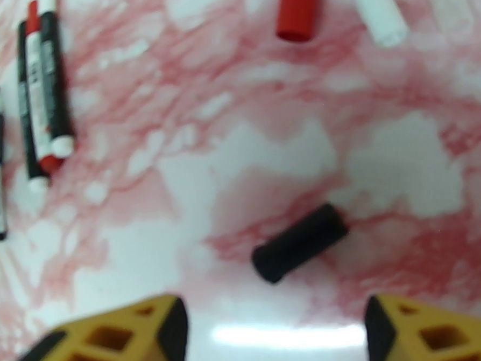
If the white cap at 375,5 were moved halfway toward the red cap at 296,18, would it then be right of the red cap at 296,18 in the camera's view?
yes

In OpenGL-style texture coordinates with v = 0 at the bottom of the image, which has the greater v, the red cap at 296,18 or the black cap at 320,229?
the red cap

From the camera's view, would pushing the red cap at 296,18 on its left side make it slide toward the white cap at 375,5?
yes

